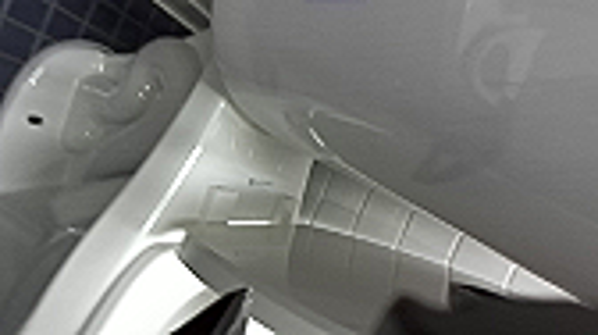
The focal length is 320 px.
Query: Depth of the spot at (94, 108) from the viewer, in millimeters?
Result: It's about 534mm away.
Query: Estimate the camera's range to the spot at (161, 219). Use millimeters.
Result: Looks like 289mm.
Query: what depth is the spot at (69, 315) at
Use millimeters.
Result: 257mm, roughly.
Query: Now determine: the spot at (240, 144) or the spot at (105, 172), which is farther from the camera?
Result: the spot at (105, 172)
Query: how much further back is the spot at (97, 155) compared to the spot at (137, 236)
Use millimeters.
Result: Estimated 219mm.
Query: For the log: distance between the spot at (69, 315) and the spot at (105, 172), in millimeters?
Result: It comes to 278mm.
Query: how far away is the spot at (137, 236) from the spot at (240, 144)
Use millimeters.
Result: My estimate is 140mm.
Query: what is distance between the spot at (94, 108) and the spot at (161, 219)
Use millimeters.
Result: Roughly 361mm in a straight line.
